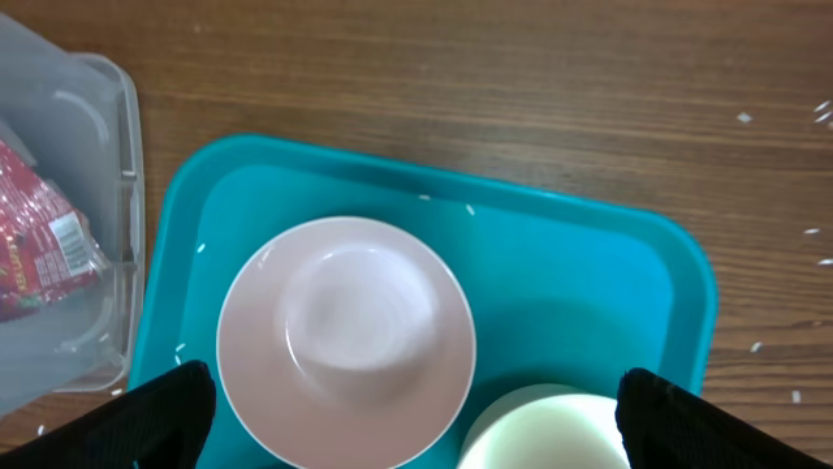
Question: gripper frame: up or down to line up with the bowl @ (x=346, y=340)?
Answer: It's down in the gripper's frame.

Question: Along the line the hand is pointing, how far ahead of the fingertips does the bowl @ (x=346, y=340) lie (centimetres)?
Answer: Roughly 11.5 centimetres ahead of the tips.

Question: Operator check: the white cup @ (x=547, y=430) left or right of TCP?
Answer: Should be right.

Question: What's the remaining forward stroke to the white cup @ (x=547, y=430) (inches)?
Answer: About 2.5 inches.

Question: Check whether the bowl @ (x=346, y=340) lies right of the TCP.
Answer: no

